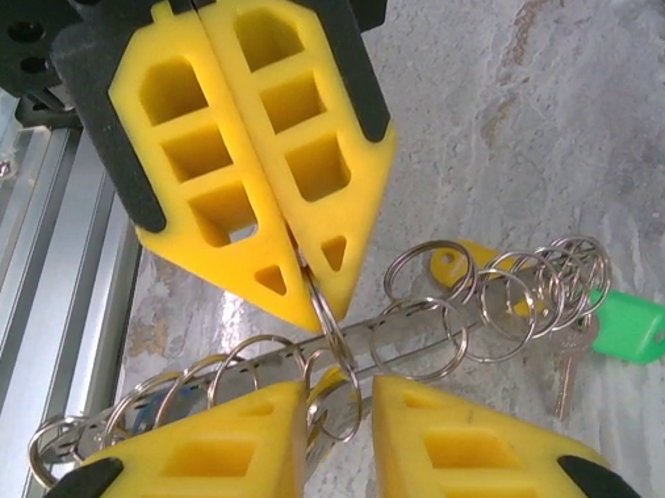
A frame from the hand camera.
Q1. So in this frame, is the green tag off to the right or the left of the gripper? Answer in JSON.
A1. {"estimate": "right"}

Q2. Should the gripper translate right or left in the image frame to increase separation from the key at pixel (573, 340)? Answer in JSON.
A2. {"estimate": "left"}

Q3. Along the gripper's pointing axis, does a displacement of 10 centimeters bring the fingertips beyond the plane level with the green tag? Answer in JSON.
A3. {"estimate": true}

